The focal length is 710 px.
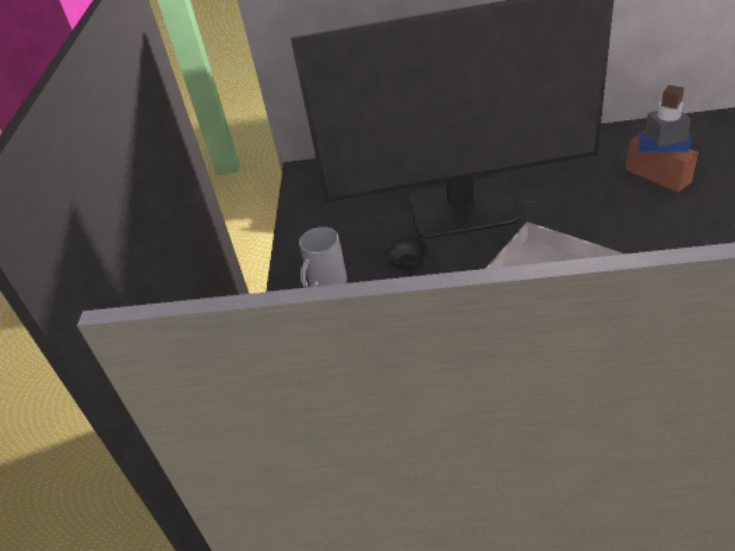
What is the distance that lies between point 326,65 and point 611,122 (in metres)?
0.796

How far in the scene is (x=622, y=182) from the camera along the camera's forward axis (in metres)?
1.571

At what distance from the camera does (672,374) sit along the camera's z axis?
74.6 cm

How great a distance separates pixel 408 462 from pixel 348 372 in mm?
181

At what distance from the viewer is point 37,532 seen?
202.3 centimetres

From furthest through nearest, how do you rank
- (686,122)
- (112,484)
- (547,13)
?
(112,484)
(686,122)
(547,13)

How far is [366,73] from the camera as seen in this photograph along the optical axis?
4.399 ft

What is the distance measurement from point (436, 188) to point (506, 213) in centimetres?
18.5

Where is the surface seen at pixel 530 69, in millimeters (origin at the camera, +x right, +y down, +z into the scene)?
(310, -392, 1371)

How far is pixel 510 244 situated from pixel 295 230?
1.593 ft

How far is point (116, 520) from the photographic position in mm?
2016

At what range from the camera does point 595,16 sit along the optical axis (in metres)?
1.316

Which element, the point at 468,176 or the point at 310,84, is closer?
the point at 310,84

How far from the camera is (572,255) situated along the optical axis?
1.416m

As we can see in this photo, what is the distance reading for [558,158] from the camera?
4.967 feet

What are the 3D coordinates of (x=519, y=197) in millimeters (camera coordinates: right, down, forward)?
(335, -171, 1580)
